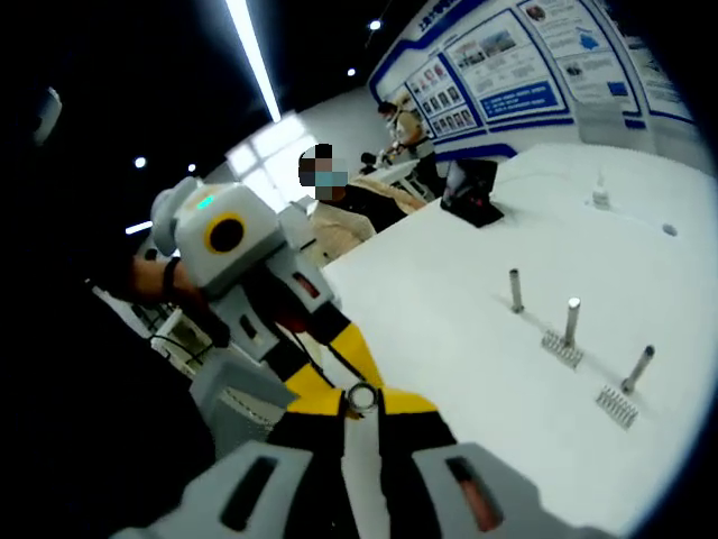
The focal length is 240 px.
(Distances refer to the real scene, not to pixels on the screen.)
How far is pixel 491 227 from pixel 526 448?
1.334ft

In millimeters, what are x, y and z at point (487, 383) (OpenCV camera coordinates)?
(124, 105, 194)

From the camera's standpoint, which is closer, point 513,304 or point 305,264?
point 305,264

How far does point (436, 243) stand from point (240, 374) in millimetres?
434

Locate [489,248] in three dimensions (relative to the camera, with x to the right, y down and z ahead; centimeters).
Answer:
(22.2, -5.1, 36.9)

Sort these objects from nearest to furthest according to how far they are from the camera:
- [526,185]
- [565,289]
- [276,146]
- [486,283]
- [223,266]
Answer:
[223,266] → [565,289] → [486,283] → [526,185] → [276,146]

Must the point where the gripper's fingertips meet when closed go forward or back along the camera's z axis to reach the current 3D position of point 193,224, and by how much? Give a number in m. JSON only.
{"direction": "back", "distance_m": 0.021}

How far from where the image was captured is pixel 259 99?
2747 mm

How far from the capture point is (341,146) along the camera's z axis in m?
3.865

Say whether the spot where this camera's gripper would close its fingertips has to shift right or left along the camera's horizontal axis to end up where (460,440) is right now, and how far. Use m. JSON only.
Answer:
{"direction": "right", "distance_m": 0.083}

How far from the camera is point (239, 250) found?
134 mm

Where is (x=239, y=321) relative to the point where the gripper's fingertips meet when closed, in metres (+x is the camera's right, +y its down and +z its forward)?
(-0.086, -0.033, 0.015)

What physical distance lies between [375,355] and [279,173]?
14.168ft

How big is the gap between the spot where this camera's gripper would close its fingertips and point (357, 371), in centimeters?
1.1

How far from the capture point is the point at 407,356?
0.919 feet

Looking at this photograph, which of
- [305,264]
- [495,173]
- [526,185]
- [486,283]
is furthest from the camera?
[526,185]

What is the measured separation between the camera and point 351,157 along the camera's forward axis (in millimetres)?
3970

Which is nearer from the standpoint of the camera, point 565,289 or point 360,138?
point 565,289

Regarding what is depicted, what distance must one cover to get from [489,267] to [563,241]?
5.58 inches

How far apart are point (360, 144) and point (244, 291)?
4520 millimetres

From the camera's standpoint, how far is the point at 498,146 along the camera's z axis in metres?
2.107

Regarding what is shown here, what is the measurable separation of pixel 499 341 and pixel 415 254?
0.975ft

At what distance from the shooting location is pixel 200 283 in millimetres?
127

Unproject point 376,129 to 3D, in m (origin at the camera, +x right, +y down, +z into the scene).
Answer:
(0.260, -2.835, 3.866)

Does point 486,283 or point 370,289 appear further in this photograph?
point 370,289

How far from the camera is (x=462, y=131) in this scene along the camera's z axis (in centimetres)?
246.0

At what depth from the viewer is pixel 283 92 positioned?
9.777 feet
